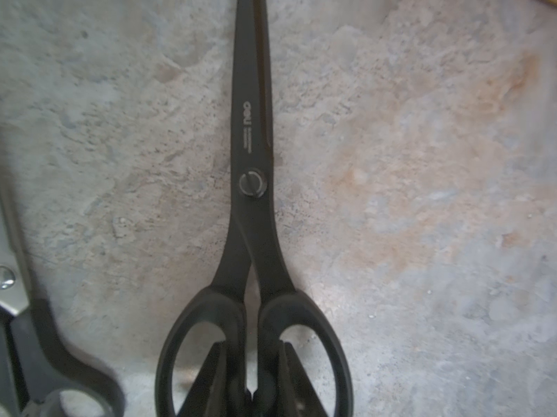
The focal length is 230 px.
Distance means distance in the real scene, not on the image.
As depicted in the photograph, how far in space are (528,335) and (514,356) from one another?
1.1 centimetres

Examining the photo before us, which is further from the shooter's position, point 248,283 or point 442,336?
point 442,336

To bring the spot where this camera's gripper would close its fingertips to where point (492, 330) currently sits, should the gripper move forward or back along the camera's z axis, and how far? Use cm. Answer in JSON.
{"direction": "forward", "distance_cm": 2.2}

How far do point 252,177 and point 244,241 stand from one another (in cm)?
2.2

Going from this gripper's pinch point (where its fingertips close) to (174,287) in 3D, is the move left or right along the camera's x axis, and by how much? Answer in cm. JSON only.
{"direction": "left", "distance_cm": 3.2}

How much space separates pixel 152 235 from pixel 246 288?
4.1cm

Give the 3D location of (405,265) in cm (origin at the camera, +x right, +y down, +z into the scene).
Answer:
(5.2, 2.3, 10.2)

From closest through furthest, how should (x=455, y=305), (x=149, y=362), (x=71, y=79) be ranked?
(x=71, y=79) < (x=149, y=362) < (x=455, y=305)

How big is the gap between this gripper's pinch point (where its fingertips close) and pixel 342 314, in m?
0.037

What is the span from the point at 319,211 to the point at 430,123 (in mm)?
52

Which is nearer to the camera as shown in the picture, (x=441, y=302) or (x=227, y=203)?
(x=227, y=203)

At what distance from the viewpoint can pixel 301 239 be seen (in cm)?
9.2

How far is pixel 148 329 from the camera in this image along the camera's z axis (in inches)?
3.43

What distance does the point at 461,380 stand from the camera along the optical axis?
0.119 meters

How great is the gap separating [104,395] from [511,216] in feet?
0.589

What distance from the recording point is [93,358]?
85mm

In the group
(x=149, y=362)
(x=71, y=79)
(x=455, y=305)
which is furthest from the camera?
(x=455, y=305)

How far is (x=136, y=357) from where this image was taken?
8.8cm

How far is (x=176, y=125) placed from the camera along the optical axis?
7.7 cm

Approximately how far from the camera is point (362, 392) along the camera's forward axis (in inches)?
4.35

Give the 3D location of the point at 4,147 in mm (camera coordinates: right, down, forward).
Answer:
(-89, -19, 68)

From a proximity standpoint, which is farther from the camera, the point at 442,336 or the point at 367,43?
the point at 442,336

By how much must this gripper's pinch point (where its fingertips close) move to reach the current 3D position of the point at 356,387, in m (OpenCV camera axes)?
(0.044, 0.025, 0.015)

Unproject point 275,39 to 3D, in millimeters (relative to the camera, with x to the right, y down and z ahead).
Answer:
(-1, -52, 79)

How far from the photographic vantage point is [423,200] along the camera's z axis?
9.8 cm

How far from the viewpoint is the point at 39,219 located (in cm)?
7.4
